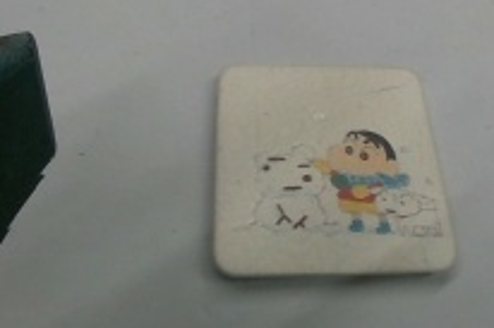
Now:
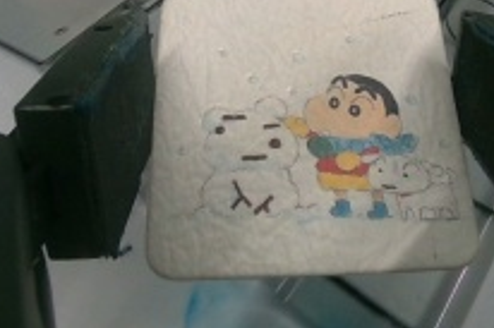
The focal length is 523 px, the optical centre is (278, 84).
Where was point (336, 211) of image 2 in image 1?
moved
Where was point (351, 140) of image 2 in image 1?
moved
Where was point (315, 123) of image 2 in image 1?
moved
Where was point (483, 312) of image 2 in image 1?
out of view
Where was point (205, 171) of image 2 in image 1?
moved
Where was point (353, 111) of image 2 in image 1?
moved
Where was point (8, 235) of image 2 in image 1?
on the gripper
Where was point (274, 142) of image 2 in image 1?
moved
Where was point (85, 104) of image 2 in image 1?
on the gripper
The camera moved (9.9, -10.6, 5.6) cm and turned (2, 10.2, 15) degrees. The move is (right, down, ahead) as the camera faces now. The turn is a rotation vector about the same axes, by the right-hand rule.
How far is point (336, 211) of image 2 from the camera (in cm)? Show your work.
Same point in image 1: it moved, so can't triangulate
Depth by eye ≈ 8.4 cm
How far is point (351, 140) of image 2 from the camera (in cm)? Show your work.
Same point in image 1: it moved, so can't triangulate
Depth by eye ≈ 8.9 cm
